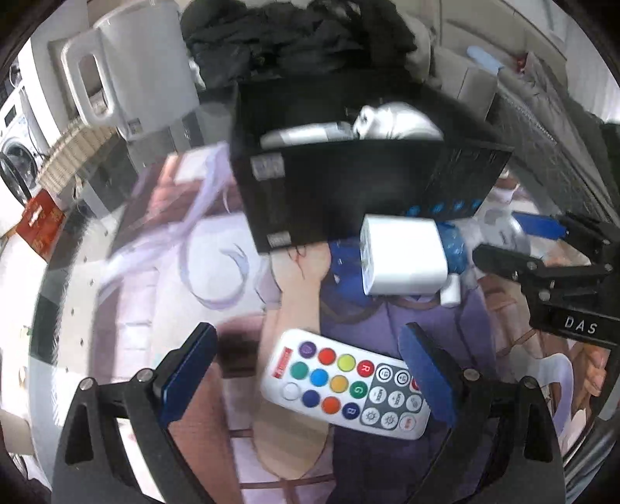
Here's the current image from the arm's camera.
- farther one between the spot at pixel (302, 134) and the white adapter block located at (401, 254): the spot at pixel (302, 134)
- lens-to-black box located at (349, 190) distance: 4.5in
- the spot at pixel (193, 162) or the spot at pixel (200, 369) in front: the spot at pixel (200, 369)
- est. distance the black box located at (349, 190) to the white adapter block located at (401, 254): 1.6in
